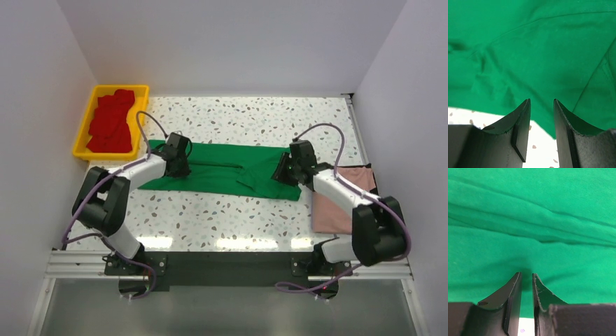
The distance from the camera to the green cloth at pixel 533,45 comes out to 178 mm.
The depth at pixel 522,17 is 165 mm.
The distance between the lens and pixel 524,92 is 210 mm.
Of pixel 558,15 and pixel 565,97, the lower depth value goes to pixel 558,15.
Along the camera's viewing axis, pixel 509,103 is 232 mm out.
